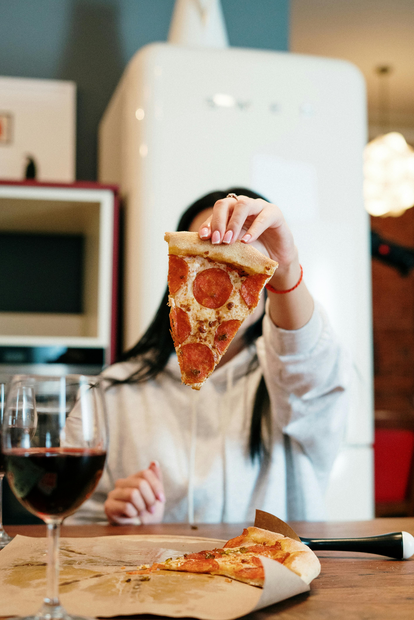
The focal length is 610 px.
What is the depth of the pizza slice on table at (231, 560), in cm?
65.3
